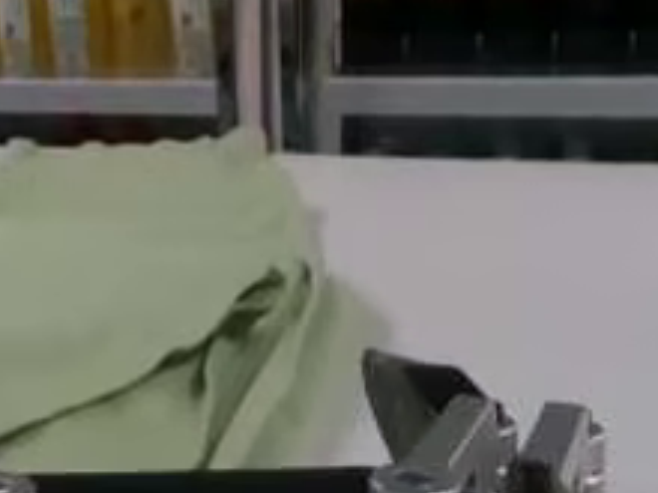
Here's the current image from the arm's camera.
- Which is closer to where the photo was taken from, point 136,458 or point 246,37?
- point 136,458
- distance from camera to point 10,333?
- roughly 39.9 cm
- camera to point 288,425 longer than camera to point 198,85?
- nope
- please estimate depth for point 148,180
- roughly 56.8 cm
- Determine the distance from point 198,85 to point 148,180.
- roughly 51.2 cm
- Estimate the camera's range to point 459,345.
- roughly 39.8 cm
